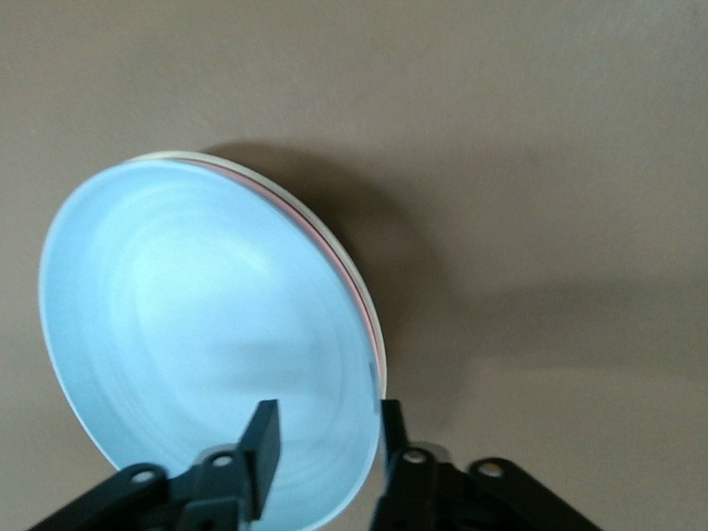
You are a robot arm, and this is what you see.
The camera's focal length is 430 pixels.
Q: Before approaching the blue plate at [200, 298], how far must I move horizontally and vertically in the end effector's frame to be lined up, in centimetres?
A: In the gripper's frame, pointing the fingers straight at the blue plate at [200, 298] calls for a shift of 6.5 cm to the left and 3.9 cm up.
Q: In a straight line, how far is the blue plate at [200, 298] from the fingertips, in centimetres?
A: Straight-line range from the fingertips to the blue plate at [200, 298]: 9.1 cm.
